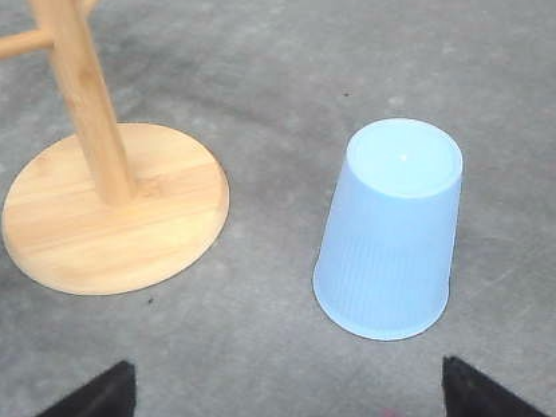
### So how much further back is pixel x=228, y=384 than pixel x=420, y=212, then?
~4.6 cm.

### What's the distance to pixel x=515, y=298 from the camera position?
~36.7 cm.

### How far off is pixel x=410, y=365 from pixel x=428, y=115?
~22.0 cm.

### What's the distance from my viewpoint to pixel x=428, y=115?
~48.1 cm.

